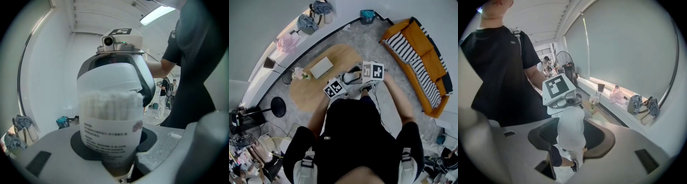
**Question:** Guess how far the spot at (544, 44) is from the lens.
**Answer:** 251 cm

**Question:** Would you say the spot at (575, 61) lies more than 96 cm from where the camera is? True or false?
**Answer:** true

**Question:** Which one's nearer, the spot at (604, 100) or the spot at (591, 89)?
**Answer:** the spot at (604, 100)

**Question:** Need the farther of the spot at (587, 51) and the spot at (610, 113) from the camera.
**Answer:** the spot at (587, 51)

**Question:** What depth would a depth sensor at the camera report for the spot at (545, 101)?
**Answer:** 13 cm

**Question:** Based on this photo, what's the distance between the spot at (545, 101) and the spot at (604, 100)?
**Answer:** 128 cm

